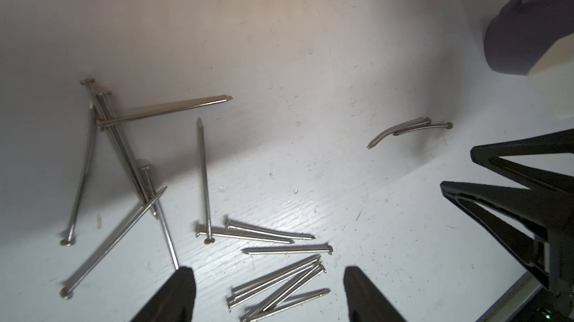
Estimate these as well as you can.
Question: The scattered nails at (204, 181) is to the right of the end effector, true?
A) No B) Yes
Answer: A

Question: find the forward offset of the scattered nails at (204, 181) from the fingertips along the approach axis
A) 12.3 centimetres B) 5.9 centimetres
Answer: B

